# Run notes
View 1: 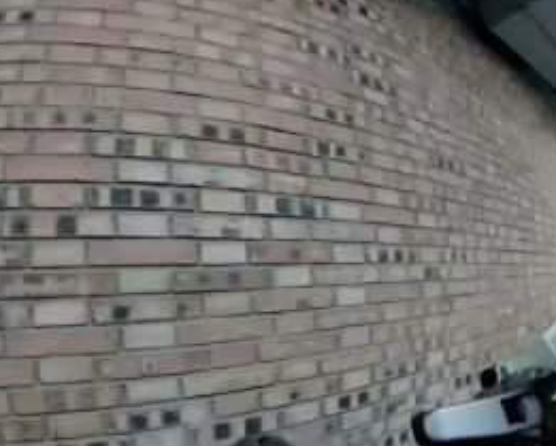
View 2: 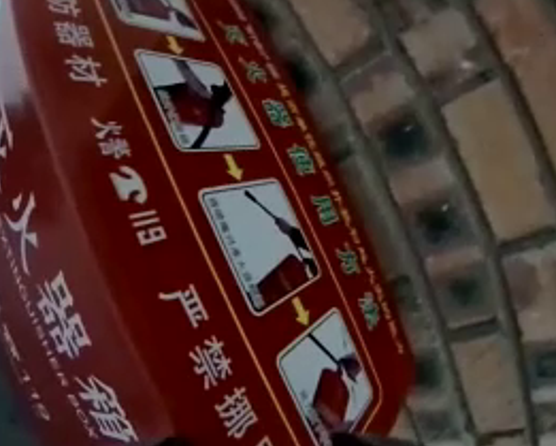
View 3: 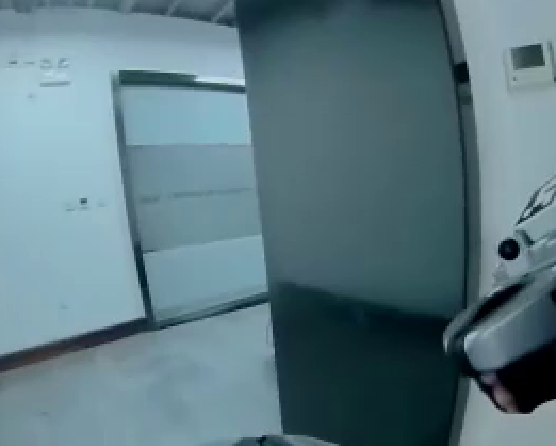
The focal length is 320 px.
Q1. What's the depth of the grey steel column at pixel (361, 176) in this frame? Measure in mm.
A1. 498

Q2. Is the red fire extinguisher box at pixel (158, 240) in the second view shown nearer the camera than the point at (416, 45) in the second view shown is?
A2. Yes

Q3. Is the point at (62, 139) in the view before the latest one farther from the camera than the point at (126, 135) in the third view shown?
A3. No

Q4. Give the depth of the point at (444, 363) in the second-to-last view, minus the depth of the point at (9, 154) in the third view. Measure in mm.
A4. -2071

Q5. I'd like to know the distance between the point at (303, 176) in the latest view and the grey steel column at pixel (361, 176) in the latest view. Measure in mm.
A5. 143

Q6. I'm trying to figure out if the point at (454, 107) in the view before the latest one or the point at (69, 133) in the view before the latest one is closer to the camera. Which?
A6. point at (69, 133) in the view before the latest one

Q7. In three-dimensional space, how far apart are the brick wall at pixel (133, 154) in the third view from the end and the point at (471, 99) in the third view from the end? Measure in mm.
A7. 1560

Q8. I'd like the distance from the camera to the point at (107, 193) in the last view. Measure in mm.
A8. 2855

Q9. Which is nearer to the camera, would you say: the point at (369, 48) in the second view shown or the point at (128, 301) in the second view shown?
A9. point at (128, 301) in the second view shown

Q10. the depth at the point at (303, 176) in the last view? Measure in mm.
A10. 615

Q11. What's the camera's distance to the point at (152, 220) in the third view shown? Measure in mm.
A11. 3123

